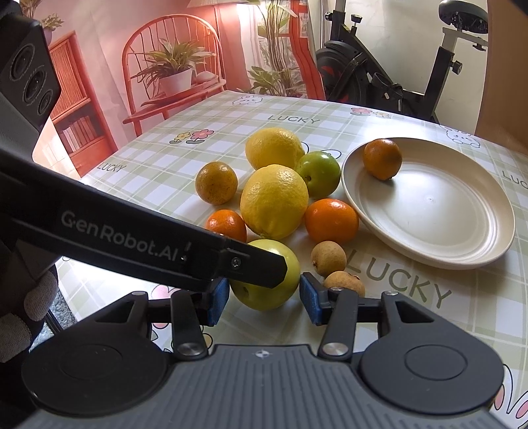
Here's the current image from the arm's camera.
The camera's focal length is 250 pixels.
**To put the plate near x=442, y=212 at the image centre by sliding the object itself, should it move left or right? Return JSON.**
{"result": "left"}

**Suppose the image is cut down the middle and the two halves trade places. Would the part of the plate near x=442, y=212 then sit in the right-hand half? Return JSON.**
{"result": "no"}

